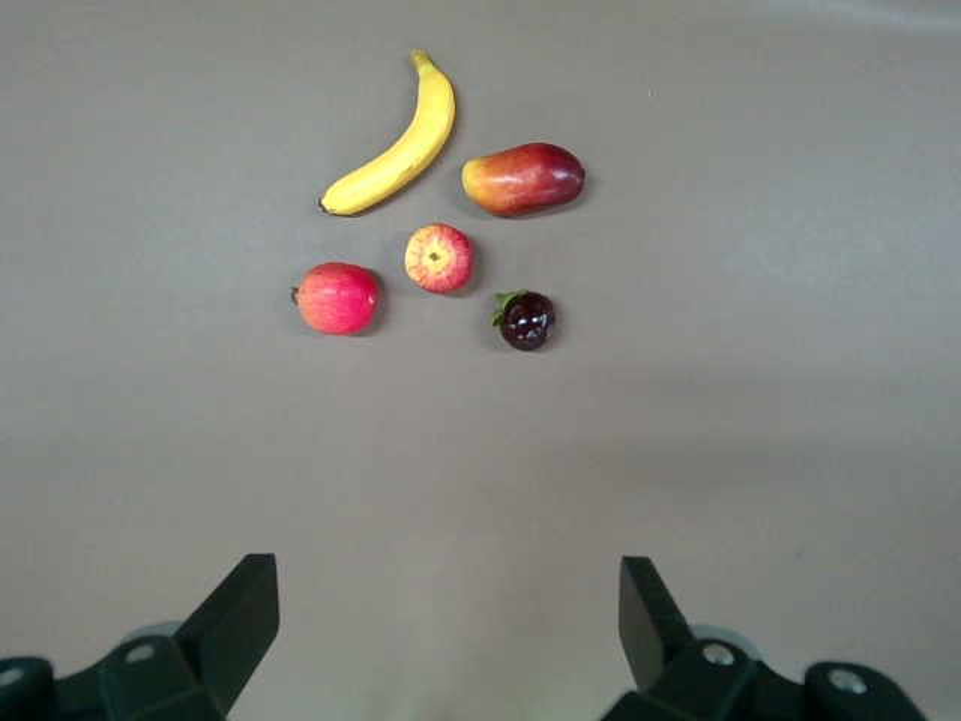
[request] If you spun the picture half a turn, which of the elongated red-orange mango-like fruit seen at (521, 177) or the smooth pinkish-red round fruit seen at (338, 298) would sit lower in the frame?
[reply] the elongated red-orange mango-like fruit
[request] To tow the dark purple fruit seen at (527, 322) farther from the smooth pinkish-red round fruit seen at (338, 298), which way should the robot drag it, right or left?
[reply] right
